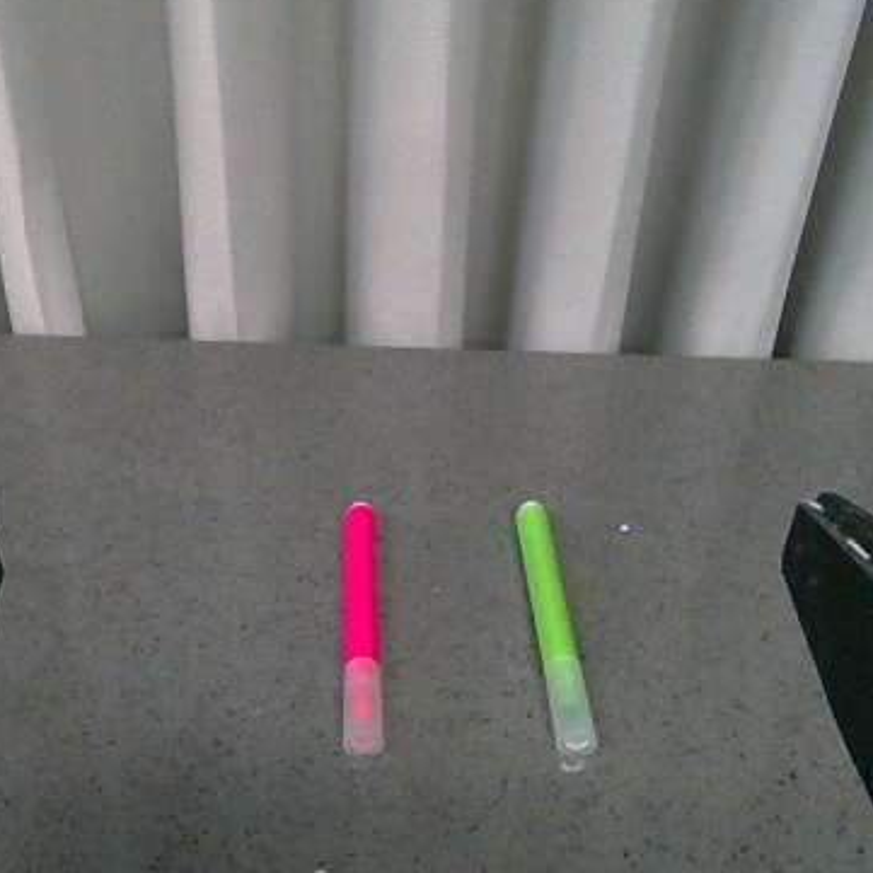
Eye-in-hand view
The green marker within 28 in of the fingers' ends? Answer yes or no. yes
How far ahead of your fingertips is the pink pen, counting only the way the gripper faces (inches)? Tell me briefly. 10.2 in ahead.
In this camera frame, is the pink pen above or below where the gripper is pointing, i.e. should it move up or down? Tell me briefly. Down from the camera's view.
